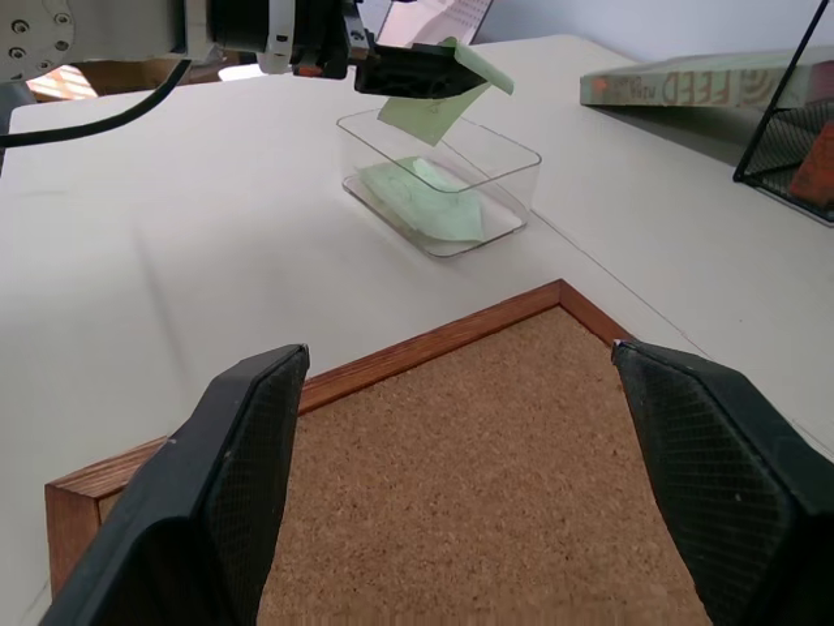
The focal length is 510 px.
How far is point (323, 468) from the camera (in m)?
0.22
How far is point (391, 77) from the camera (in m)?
0.29
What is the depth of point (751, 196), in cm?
46.7
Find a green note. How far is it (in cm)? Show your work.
Pixel: (445, 214)
Opposite edges: (376, 166), (484, 236)
Span in pixels = √((484 − 376)² + (236 − 166)²) = 129 px
Real span ≈ 10.1 cm
Distance = focal length × real span / span in pixels = 510 × 10.1 / 129 = 39.9 cm
